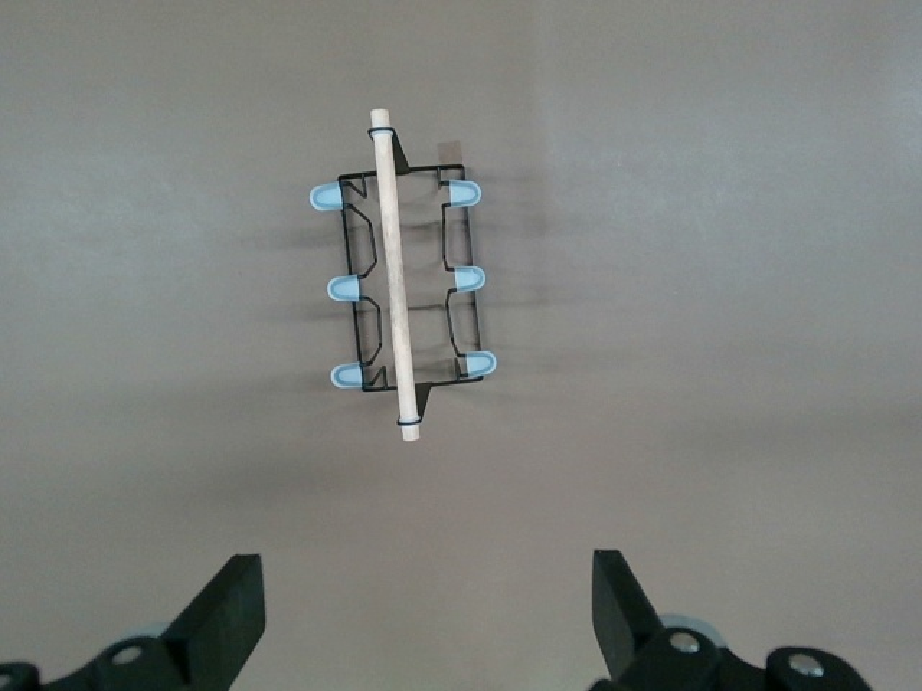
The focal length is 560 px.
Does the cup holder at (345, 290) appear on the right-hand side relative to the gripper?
no
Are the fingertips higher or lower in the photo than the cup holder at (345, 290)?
lower
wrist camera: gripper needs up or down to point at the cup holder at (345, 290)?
up
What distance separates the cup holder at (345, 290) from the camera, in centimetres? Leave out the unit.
45.4
